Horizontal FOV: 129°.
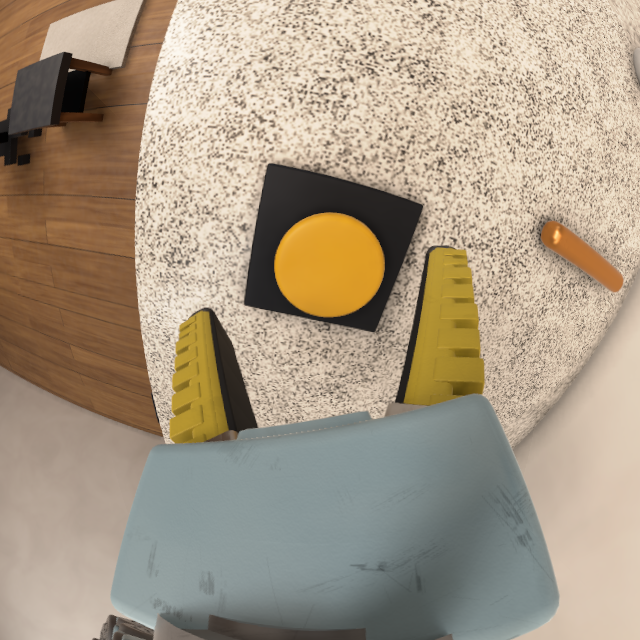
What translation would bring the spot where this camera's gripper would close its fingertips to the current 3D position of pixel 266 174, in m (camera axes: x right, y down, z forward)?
(-0.035, -0.085, 0.027)

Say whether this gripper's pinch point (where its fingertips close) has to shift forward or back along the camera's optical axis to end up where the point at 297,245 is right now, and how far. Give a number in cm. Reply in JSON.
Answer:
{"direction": "forward", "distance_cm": 2.5}

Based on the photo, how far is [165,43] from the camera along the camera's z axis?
0.369ft

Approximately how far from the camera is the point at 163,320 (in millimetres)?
237

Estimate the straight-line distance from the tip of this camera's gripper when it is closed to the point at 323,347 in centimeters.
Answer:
11.8

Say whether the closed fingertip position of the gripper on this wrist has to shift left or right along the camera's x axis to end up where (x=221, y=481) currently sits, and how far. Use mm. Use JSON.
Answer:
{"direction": "left", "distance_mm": 19}

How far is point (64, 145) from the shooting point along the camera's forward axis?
77.2cm

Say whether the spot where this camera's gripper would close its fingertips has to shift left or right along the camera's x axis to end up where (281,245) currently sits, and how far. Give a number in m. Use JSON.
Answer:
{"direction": "left", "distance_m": 0.023}

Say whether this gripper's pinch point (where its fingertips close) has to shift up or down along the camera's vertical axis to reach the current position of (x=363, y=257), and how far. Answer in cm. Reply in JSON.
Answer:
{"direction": "up", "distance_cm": 2.8}

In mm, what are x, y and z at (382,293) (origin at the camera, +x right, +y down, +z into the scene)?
(48, -20, 214)

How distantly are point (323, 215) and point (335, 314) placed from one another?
0.217 ft

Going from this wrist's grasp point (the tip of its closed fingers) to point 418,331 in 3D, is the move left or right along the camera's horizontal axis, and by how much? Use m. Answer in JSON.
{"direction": "right", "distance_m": 0.030}

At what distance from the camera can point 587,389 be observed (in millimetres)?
268

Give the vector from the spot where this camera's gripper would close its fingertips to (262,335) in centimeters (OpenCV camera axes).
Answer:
(-5.0, 2.3, 10.5)

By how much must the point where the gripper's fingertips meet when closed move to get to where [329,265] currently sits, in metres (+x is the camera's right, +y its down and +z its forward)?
(0.006, -0.024, 0.032)

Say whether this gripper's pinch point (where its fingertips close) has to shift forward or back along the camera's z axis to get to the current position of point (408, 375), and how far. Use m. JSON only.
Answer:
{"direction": "back", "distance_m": 0.069}

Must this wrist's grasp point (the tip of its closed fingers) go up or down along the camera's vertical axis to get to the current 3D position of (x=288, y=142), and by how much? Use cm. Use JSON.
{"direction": "up", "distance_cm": 10.9}

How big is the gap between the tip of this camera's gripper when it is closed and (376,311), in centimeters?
9.3

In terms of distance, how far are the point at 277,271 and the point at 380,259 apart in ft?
0.211

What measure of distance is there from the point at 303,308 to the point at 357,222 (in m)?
0.066
